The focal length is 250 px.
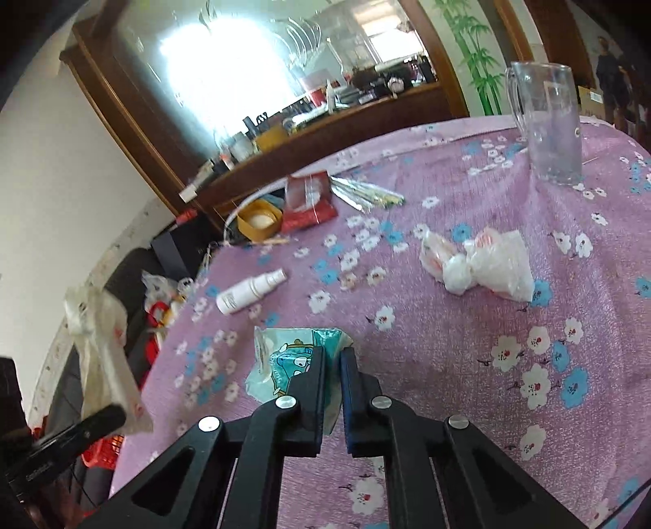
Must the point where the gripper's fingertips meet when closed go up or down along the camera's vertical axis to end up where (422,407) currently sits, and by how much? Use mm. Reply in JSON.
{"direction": "down", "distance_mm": 41}

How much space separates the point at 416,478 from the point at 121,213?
1.77 meters

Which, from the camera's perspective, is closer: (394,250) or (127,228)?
(394,250)

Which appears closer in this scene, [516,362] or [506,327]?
[516,362]

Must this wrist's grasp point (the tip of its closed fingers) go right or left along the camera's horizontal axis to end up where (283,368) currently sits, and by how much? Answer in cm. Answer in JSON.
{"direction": "left", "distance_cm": 2.5}

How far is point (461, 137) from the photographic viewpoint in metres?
0.35

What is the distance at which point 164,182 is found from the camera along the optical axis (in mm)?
1142

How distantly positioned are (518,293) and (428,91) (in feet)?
2.00

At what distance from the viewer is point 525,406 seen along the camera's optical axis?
0.343ft

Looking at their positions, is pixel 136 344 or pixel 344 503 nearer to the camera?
pixel 344 503

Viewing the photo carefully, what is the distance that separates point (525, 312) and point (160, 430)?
0.41 meters

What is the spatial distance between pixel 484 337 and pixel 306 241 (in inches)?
10.25

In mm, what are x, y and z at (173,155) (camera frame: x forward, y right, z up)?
(967, -796, 680)

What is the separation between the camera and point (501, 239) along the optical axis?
0.465ft

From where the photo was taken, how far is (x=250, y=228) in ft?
1.25

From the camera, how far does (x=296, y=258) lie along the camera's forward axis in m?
0.33

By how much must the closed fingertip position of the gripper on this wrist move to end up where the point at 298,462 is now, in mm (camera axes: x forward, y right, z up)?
(22, -24, -92)

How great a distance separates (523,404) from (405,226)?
21.5cm

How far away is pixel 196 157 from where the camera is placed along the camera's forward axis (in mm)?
1068

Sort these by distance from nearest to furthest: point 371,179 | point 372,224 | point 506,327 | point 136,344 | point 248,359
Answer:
point 506,327 → point 248,359 → point 372,224 → point 371,179 → point 136,344

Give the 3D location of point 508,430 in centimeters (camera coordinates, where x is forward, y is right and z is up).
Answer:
(10.2, 10.7, -8.5)

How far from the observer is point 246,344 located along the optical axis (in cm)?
26.4

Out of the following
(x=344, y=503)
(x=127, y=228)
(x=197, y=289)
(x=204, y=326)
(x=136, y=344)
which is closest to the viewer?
(x=344, y=503)

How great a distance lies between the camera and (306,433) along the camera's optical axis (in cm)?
7.1

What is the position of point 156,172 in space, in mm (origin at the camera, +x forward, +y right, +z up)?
(1092, -1008, 674)

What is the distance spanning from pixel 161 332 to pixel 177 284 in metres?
0.26

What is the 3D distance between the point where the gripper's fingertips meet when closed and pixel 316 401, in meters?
0.04
